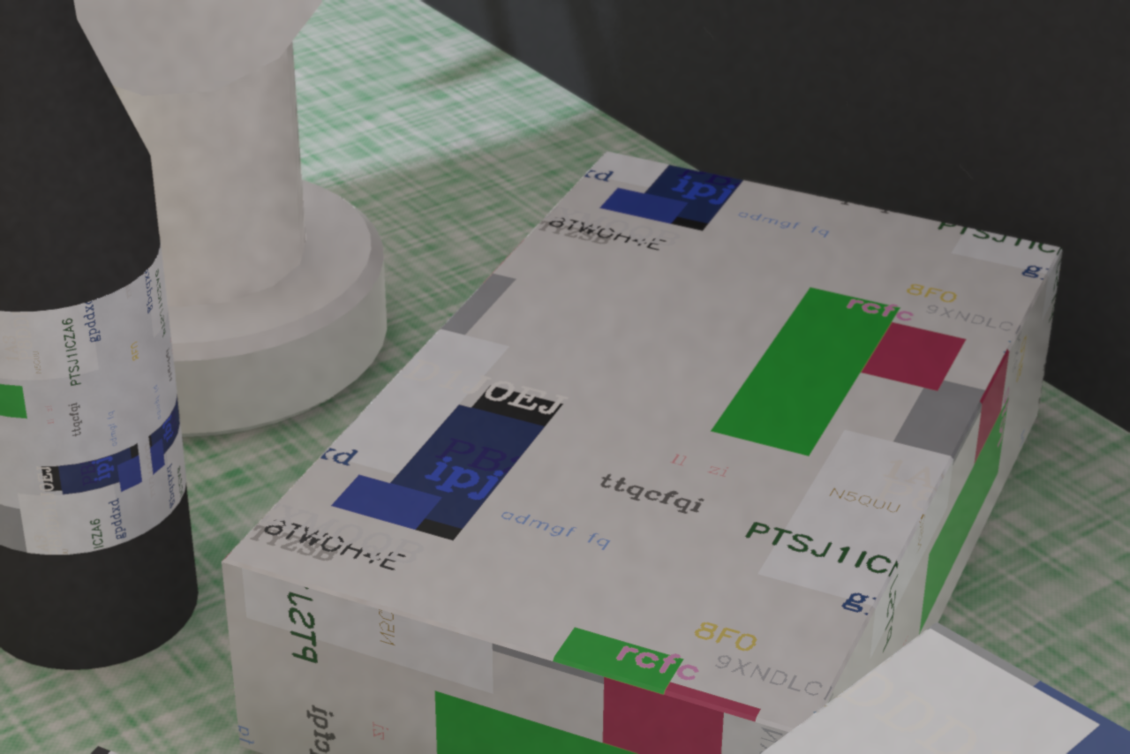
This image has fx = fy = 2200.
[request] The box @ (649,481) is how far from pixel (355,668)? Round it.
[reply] 9 centimeters
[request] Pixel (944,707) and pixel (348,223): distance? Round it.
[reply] 48 centimeters
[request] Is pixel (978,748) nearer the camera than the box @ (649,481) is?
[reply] yes
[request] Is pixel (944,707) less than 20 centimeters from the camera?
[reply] no
